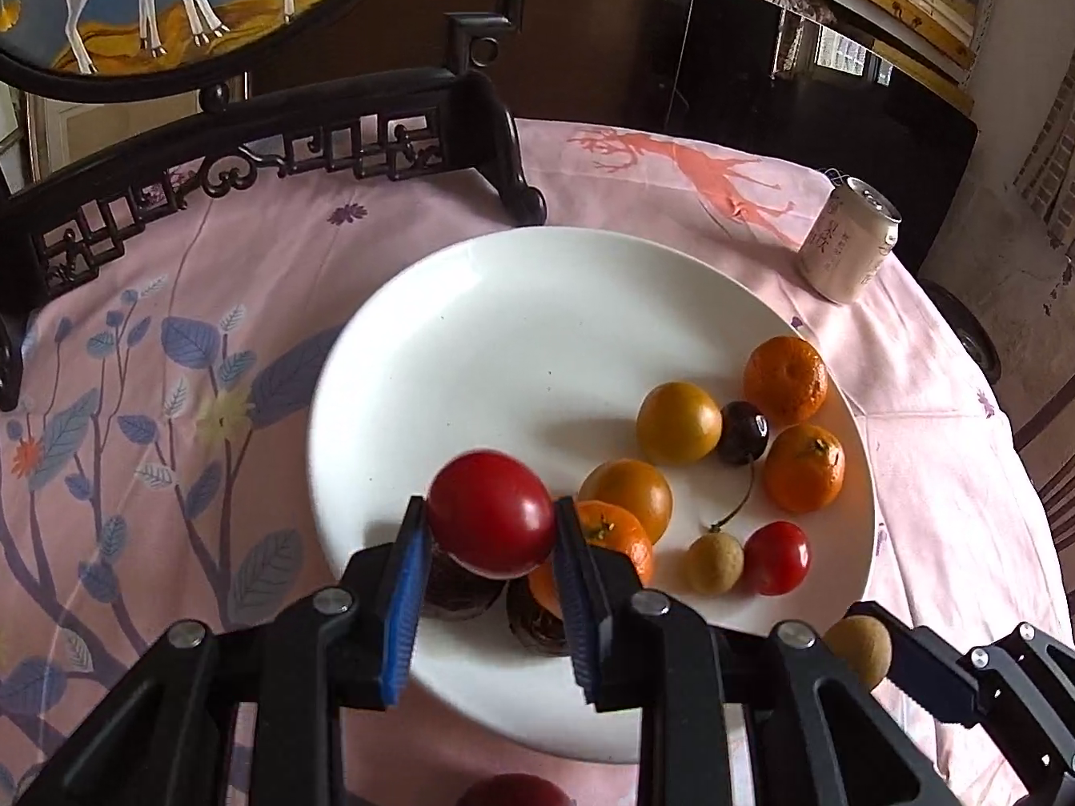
The breadth of the red tomato seen at 490,513 is about 0.03 m.
The image puts the white plate seen at 526,343 at a depth of 0.25 m.
Going straight from the white plate seen at 526,343 to the drink can seen at 850,238 covers 0.26 m.
The red tomato seen at 490,513 has a depth from the camera of 0.10 m.
